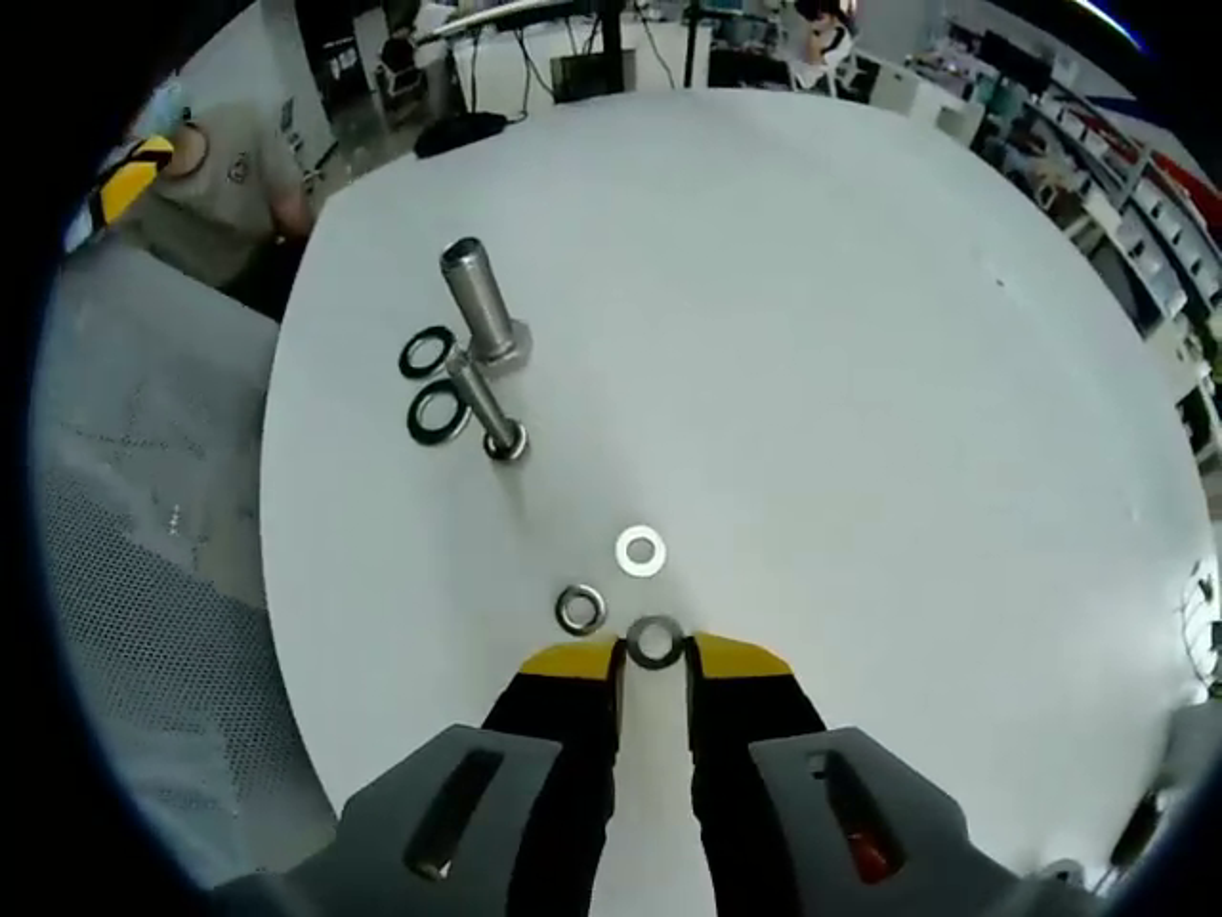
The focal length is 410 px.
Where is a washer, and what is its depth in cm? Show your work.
Pixel: (638, 533)
Opposite edges: (640, 526), (640, 577)
Apparent span = 577 − 526 = 51 px
Actual span ≈ 2.0 cm
Depth = focal length × actual span / apparent span = 410 × 2.0 / 51 = 16.1 cm
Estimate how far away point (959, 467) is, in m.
0.161
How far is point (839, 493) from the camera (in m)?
0.157
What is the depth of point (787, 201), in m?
0.250
